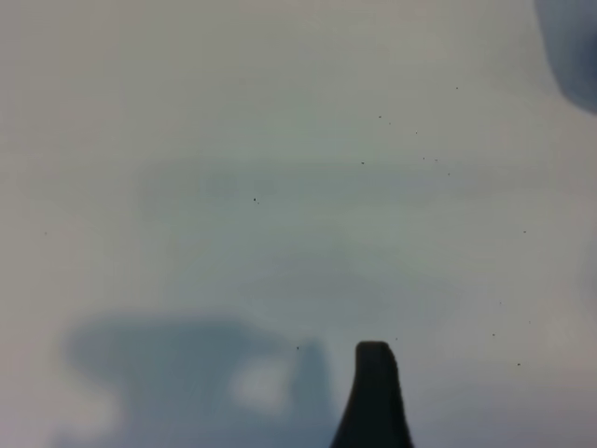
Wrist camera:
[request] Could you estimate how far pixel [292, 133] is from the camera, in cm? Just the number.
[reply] 36.0
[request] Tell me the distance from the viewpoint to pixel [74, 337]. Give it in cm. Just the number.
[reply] 29.0
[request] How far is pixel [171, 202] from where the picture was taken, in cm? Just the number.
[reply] 32.9
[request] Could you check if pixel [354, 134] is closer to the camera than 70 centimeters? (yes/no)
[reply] Yes.
